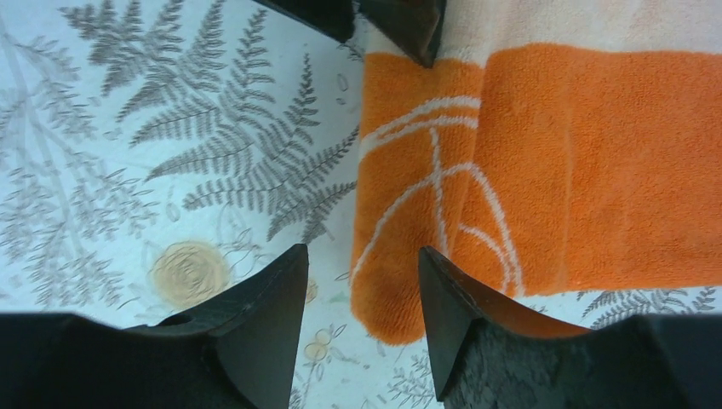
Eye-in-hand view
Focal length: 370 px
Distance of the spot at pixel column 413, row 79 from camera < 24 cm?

yes

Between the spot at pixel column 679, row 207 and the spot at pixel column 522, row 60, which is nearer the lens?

the spot at pixel column 522, row 60

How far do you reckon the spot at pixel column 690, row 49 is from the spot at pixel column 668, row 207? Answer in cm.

8.3 cm

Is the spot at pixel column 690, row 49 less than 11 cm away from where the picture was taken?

no

